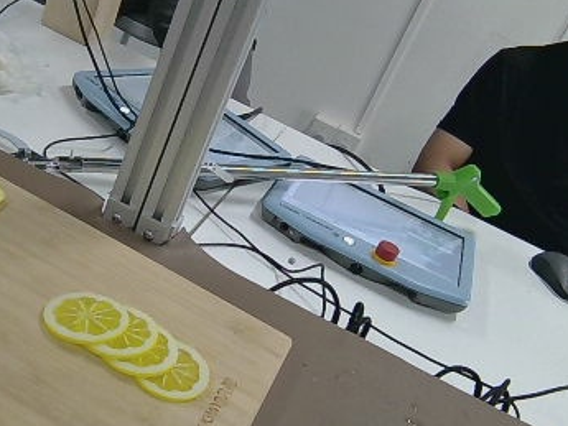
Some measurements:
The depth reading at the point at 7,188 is 62.4 centimeters.
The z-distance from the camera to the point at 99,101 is 107.9 centimeters.
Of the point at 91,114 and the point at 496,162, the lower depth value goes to the point at 91,114.
